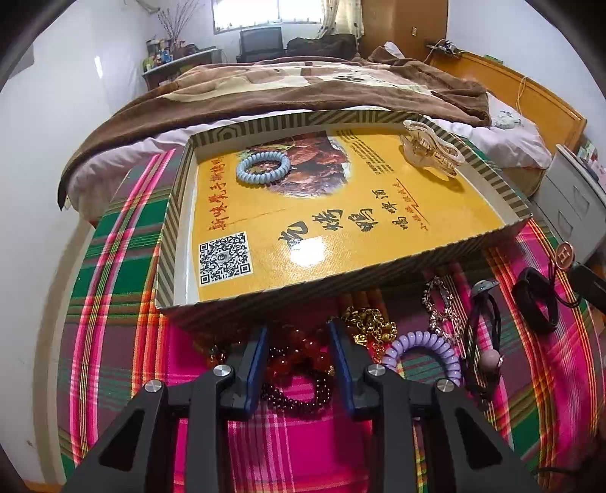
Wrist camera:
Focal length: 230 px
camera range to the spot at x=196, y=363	12.1 centimeters.
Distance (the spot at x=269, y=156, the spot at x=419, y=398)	23.8 centimeters.
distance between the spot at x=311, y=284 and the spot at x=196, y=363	8.4 centimeters.
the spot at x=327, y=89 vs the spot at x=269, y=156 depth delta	36.4 centimeters.
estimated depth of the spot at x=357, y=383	7.3 centimeters.
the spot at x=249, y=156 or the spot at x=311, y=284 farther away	The spot at x=249, y=156.
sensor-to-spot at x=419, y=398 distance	6.4 centimeters.
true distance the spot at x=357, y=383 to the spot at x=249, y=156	22.8 centimeters.
